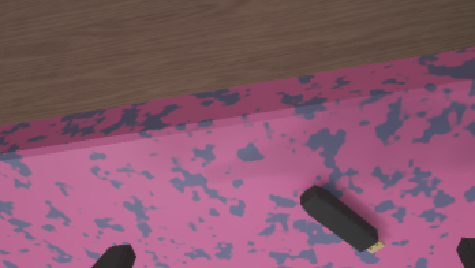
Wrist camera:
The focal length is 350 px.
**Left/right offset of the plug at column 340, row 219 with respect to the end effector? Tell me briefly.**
Looks like 0.7 inches right.

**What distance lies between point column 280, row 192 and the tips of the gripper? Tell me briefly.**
1.3 inches from the fingertips.

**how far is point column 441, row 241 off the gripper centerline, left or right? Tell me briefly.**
Around 2.7 inches right.

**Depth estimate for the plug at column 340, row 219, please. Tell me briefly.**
Roughly 5.4 inches.

